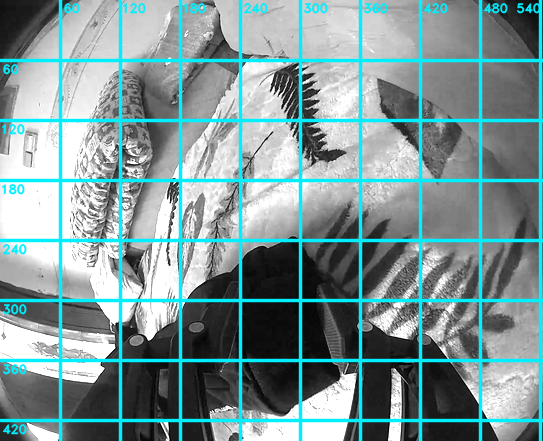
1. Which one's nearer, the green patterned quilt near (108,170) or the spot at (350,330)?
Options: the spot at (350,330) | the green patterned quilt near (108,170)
the spot at (350,330)
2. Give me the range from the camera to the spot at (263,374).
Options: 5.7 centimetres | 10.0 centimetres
10.0 centimetres
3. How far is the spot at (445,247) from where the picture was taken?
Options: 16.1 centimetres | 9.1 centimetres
9.1 centimetres
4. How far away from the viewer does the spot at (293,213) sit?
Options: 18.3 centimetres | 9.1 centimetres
18.3 centimetres
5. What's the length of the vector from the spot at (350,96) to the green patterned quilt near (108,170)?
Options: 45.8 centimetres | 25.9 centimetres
45.8 centimetres
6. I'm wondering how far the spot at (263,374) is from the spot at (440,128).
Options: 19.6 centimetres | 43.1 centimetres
19.6 centimetres
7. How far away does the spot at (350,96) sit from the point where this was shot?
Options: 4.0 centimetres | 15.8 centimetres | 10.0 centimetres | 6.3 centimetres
15.8 centimetres
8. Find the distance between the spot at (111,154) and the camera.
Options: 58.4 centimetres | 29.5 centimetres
29.5 centimetres
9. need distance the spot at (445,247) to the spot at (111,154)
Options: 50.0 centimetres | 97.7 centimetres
50.0 centimetres
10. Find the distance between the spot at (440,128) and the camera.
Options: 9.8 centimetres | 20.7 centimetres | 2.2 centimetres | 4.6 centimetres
9.8 centimetres
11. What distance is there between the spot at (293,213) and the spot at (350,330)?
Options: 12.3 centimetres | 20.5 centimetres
12.3 centimetres
